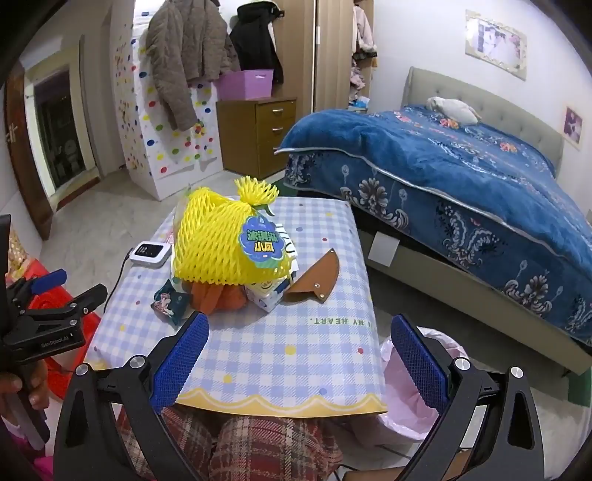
Need depth of the pink-lined bin at (403, 400) from the camera. (Unit: cm)
45.5

Camera-to-point at (430, 412) range in cm?
40.0

Which one is closer to the lens, the point at (221, 189) or the point at (359, 415), in this image?
point at (359, 415)

Quick one: the point at (308, 187) nearer the lens than the point at (154, 229)?
Yes.

What's the camera's distance to the point at (375, 204) in cm?
62.9

The pink-lined bin at (403, 400) to the point at (174, 126), how far in cm?
177.5

Determine whether the point at (174, 126) is located at a distance greater than 200 cm from the camera.
No.

